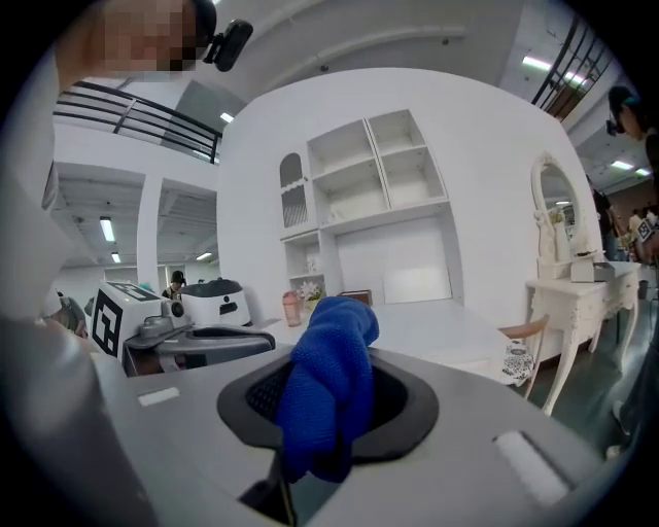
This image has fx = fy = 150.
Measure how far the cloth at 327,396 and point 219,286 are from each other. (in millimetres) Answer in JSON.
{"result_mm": 1376}
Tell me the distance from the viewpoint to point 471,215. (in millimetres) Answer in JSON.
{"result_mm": 636}
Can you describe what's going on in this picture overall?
A fisheye view shows a gripper holding a bunched-up blue cloth in front of a white desk with built-in shelves. A white vanity table with a mirror stands to the right, and a white box with a black-and-white marker is on the left. Several people are around the large indoor space, which has railings on an upper level.
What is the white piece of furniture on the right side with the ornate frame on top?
A vanity table with a mirror
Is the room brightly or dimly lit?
Brightly lit
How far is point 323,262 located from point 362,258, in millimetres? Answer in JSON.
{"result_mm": 303}
